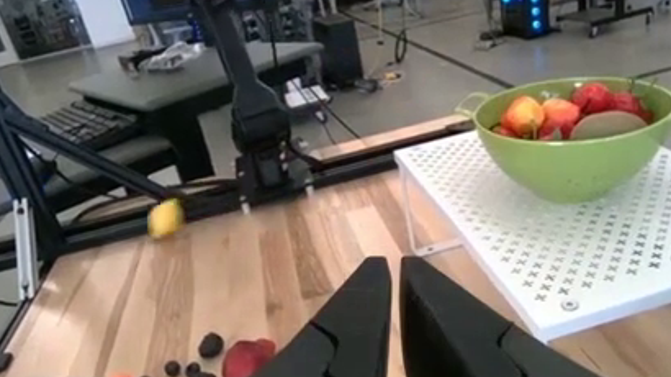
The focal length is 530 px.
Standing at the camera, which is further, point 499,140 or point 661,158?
point 661,158

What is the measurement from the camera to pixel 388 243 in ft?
2.268

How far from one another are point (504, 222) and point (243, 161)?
54.8cm

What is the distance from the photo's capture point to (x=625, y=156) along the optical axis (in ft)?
1.229

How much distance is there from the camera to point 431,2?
18.270 feet

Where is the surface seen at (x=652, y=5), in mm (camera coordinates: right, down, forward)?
(2483, -1431, 4098)

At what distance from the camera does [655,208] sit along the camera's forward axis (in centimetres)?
39.7

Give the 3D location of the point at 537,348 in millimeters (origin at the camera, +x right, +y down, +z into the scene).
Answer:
(26, 20, 67)

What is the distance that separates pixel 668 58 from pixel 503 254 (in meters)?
3.656

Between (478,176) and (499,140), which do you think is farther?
(478,176)

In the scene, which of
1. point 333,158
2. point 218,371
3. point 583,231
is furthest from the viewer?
point 333,158

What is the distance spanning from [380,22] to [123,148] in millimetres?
4391

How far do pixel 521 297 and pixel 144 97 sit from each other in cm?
97.0

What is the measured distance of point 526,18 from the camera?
4264mm

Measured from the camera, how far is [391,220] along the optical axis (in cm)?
74.3

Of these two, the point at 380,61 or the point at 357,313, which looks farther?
the point at 380,61

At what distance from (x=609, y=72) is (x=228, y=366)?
134.79 inches

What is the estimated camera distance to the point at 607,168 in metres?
0.380

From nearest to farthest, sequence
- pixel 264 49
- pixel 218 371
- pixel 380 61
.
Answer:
pixel 218 371, pixel 264 49, pixel 380 61

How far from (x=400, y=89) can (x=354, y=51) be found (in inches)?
19.41

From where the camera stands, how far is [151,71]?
1.345 metres

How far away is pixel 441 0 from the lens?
18.256 ft

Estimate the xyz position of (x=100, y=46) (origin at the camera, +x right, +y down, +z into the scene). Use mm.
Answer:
(-1964, -1185, 4489)
